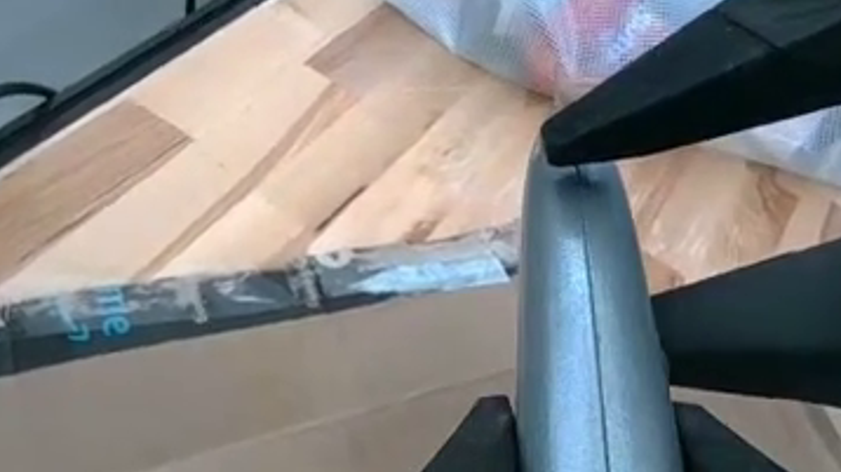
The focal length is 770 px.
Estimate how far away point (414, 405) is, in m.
0.24
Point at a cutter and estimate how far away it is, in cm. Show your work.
Pixel: (576, 421)
Edges: (519, 442), (676, 430)
Size in the image = √((676 - 519)² + (442 - 430)²) = 157 px
True size ≈ 1.8 cm
Depth = focal length × true size / size in the image = 770 × 1.8 / 157 = 8.8 cm
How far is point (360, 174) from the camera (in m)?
0.42
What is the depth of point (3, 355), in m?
0.32
